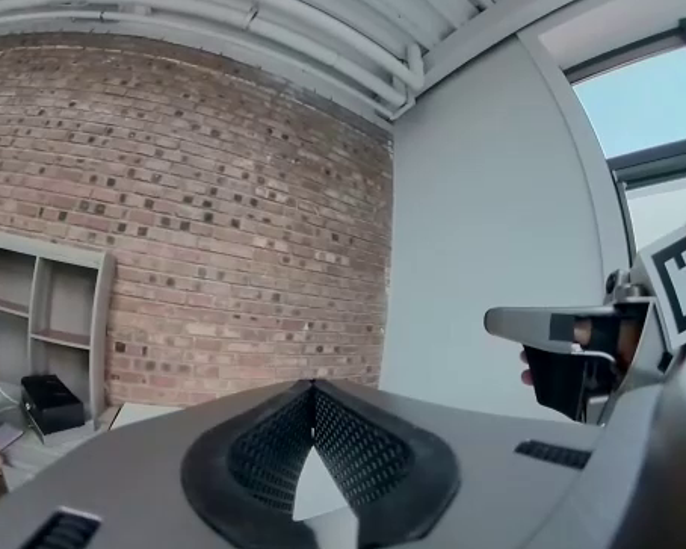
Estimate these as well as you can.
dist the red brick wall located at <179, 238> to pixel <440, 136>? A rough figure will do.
1.56 meters
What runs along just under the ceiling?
White pipes.
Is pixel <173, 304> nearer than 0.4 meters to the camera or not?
no
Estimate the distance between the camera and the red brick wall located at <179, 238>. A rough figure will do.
0.76 meters
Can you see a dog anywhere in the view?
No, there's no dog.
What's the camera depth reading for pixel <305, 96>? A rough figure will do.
1.16 meters
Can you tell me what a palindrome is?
A palindrome is a word or phrase that reads the same forwards and backwards, such as "level".
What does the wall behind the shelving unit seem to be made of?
It seems to be made of reddish bricks with mortar between them.
